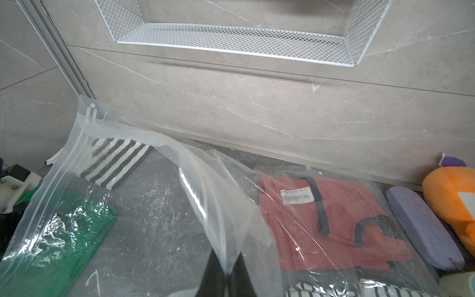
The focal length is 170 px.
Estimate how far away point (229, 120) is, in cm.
50.3
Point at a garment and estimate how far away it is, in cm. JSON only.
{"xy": [334, 232], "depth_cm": 35.5}
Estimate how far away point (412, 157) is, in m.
0.408
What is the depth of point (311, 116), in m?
0.422
